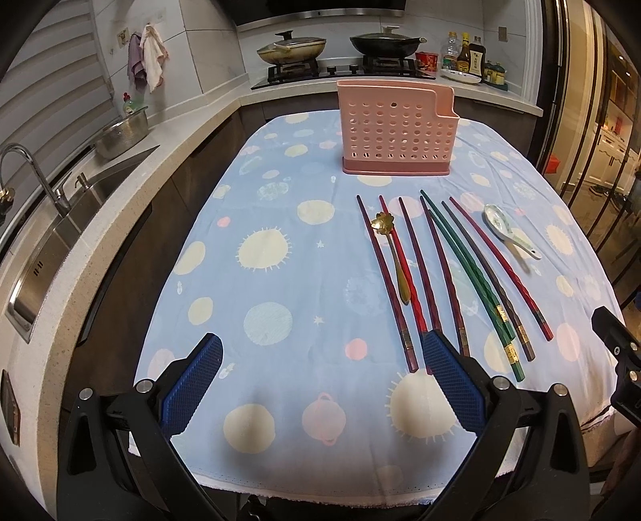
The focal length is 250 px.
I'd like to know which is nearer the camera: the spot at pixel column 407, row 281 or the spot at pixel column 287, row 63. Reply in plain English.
The spot at pixel column 407, row 281, by the look of it.
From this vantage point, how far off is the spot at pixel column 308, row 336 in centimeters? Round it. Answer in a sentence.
The spot at pixel column 308, row 336 sits about 22 centimetres away.
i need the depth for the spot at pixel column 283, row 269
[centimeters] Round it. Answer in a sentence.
The spot at pixel column 283, row 269 sits about 27 centimetres away.
